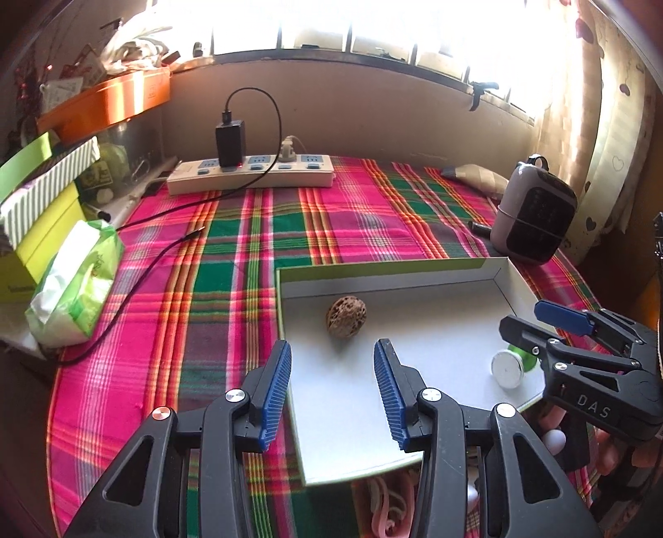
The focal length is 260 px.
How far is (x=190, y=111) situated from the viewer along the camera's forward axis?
379 millimetres

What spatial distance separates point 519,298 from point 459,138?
46.4 centimetres

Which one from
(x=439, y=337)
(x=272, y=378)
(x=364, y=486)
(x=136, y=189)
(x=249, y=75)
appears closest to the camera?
(x=272, y=378)

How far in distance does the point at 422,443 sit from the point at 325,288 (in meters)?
0.156

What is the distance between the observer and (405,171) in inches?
17.70

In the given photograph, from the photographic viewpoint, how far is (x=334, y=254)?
10.03 inches

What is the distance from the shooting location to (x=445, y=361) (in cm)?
18.3

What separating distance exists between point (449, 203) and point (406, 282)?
239 mm

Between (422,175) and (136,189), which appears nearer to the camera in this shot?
(136,189)

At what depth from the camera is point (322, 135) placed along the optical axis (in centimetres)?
47.4

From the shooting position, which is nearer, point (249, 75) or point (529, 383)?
point (529, 383)

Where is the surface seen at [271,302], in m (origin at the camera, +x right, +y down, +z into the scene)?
(-0.050, 0.017, 0.207)

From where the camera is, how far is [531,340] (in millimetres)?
121

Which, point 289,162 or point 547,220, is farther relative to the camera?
point 289,162

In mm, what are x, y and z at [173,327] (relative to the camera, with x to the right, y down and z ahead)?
(-130, 37, 180)

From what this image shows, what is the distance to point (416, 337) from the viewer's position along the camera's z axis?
196mm

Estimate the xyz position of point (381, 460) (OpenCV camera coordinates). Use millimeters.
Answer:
(31, 113, 130)

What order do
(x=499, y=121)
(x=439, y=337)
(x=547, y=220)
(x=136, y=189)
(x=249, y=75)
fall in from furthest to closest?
(x=499, y=121) > (x=249, y=75) > (x=136, y=189) > (x=547, y=220) > (x=439, y=337)

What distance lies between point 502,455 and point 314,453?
0.118 meters

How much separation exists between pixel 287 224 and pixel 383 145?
0.363 metres

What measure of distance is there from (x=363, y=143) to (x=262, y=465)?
0.568 metres

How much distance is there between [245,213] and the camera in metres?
0.294

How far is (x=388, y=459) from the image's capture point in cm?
13.1
